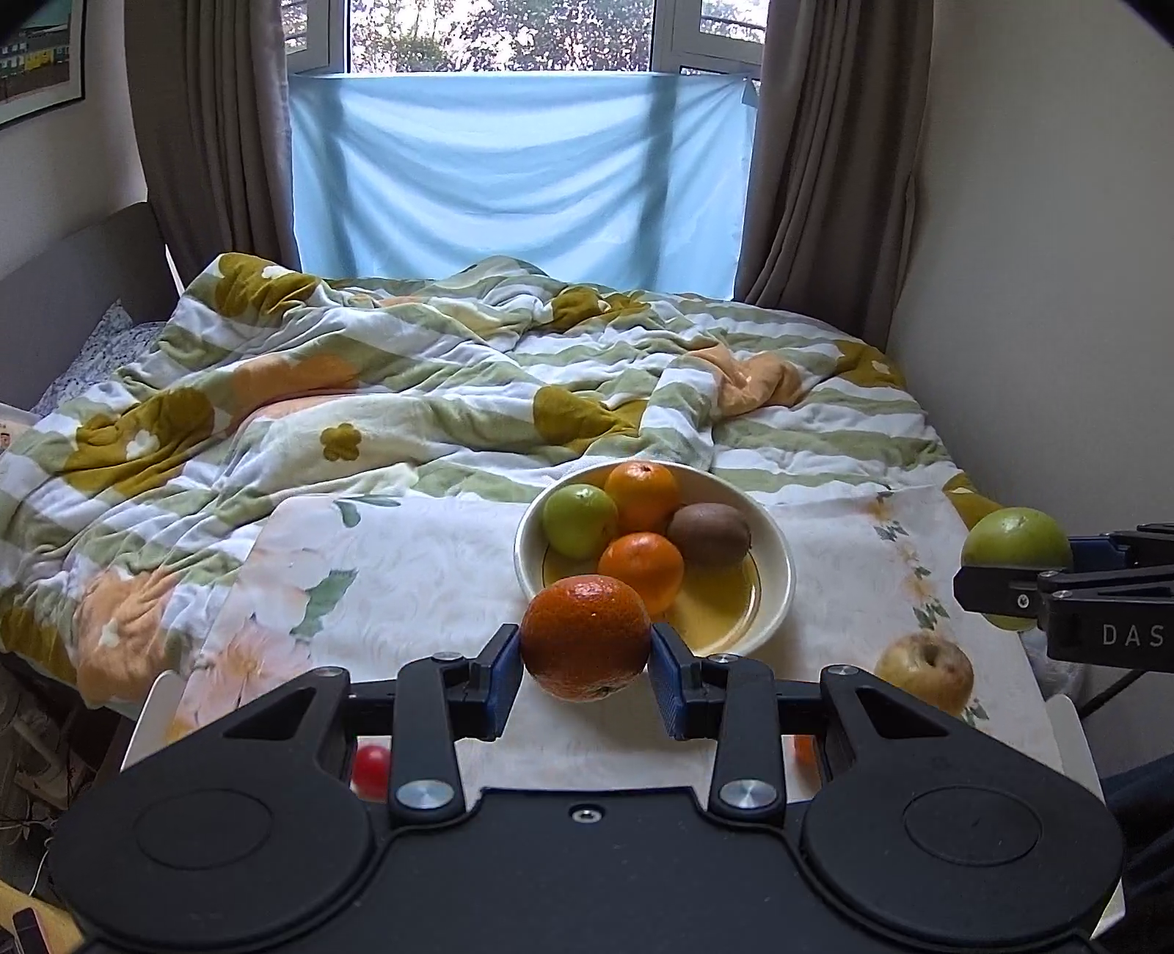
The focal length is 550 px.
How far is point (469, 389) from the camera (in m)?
0.841
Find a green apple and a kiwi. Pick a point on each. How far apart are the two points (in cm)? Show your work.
Green apple: pixel (578, 519), depth ≈ 37.0 cm
Kiwi: pixel (709, 534), depth ≈ 37.5 cm
Offset across the image ≈ 9.1 cm
Depth offset = 37.5 - 37.0 = 0.5 cm
Total distance = √(offset across the image² + depth offset²) = √(9.1² + 0.5²) = 9.1 cm
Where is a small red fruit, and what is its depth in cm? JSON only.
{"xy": [371, 767], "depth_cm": 25.2}
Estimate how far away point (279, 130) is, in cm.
95.6
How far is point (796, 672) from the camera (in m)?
0.337
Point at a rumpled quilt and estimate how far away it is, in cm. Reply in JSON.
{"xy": [367, 397], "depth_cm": 78.1}
